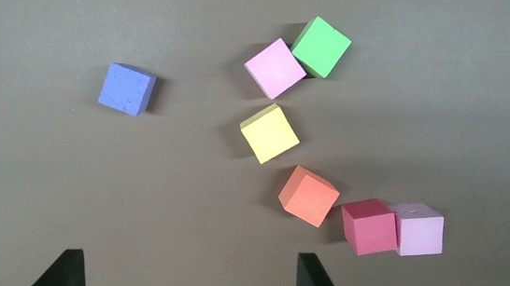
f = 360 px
If you subtract the horizontal image position of the deep pink block at (370, 224) from that of the yellow cube at (268, 131), measured from the left edge, is the result positive? -> No
To make the yellow cube at (268, 131) bump the deep pink block at (370, 224) by a sideways shove, should the shove go leftward or rightward, as the camera sees it? -> Rightward
